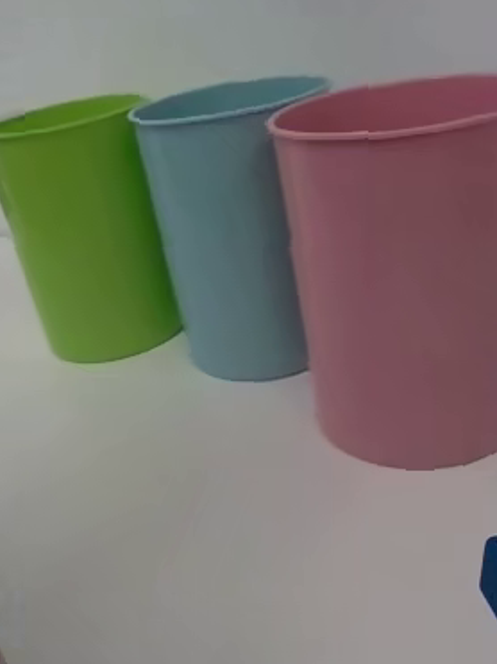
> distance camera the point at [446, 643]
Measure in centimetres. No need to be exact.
34 centimetres
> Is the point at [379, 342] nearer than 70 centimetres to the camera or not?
yes
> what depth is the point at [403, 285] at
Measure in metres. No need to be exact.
0.41 metres
